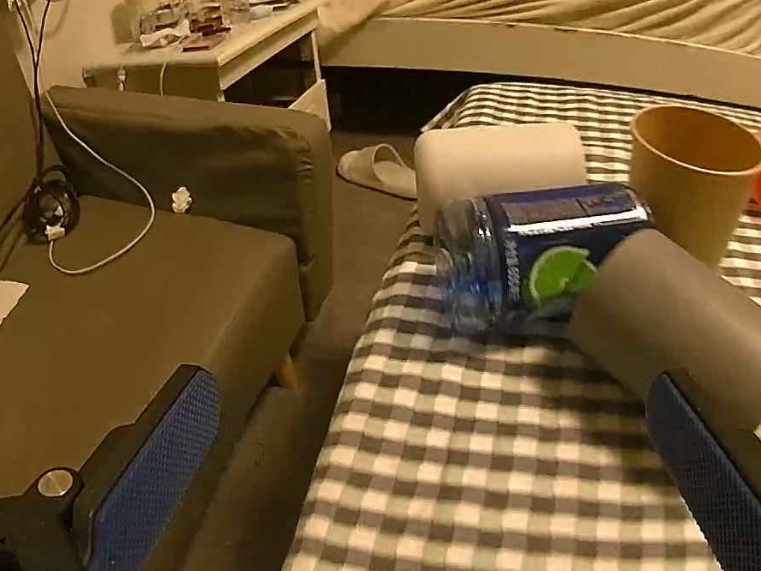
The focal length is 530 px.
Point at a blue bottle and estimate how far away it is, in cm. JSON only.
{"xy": [515, 256], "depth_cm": 24.4}
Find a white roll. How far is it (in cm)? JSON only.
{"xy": [458, 164], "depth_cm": 30.6}
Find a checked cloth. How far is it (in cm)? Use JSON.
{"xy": [500, 570], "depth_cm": 17.5}
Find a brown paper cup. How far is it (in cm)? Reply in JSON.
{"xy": [696, 179], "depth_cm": 25.3}
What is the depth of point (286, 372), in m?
0.816
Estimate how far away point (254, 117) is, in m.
0.685
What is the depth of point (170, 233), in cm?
69.2
